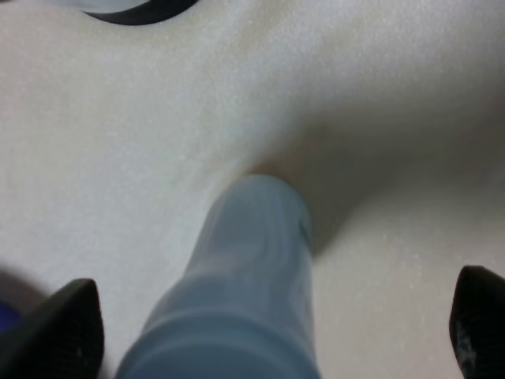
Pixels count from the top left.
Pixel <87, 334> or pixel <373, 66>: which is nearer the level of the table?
pixel <373, 66>

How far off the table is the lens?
191 millimetres

